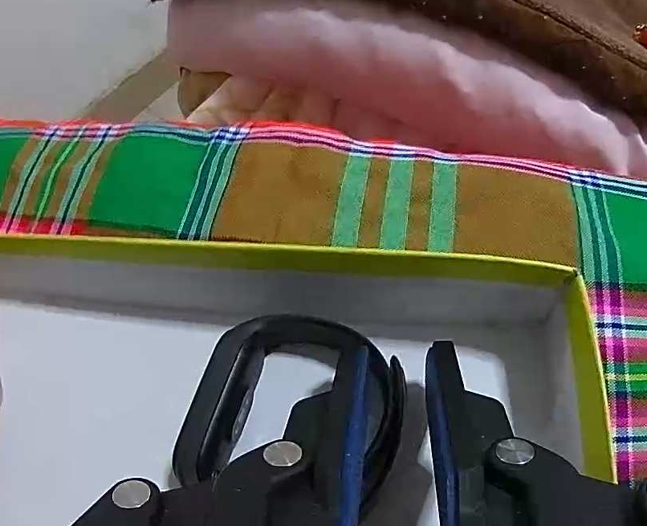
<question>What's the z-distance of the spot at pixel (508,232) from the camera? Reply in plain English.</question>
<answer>It's about 15.6 cm away.</answer>
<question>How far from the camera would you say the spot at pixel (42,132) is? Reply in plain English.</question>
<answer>21.6 cm or so.</answer>
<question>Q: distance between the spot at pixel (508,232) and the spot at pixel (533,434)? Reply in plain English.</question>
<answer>About 6.8 cm, straight-line.</answer>
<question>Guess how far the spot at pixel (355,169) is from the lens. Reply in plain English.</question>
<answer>Its depth is about 17.5 cm.</answer>
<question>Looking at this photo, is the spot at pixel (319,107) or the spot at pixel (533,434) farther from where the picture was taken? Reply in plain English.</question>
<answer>The spot at pixel (319,107) is the farther one.</answer>
